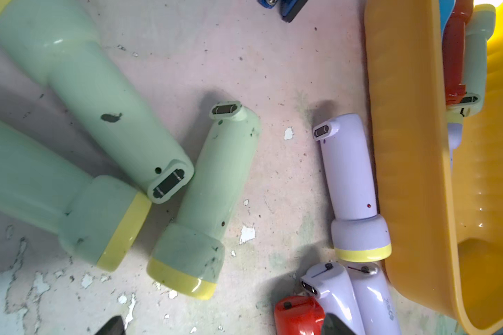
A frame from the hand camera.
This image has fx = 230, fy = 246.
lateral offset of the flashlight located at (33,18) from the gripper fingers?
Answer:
0.085 metres to the left
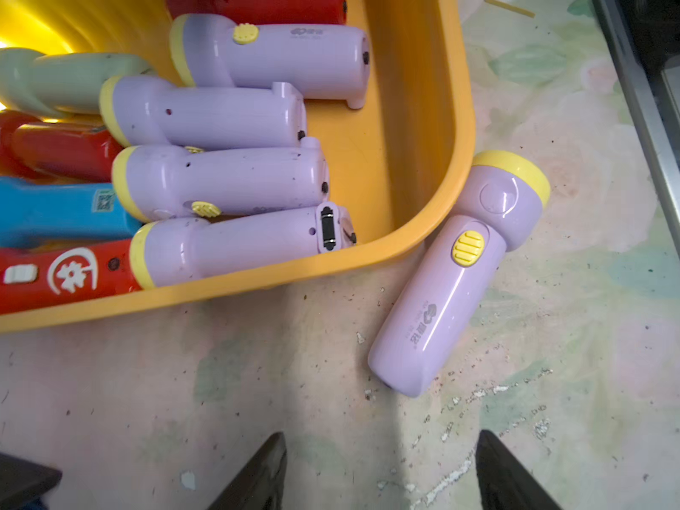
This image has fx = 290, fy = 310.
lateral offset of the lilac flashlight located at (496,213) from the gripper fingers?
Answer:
0.055 metres to the right
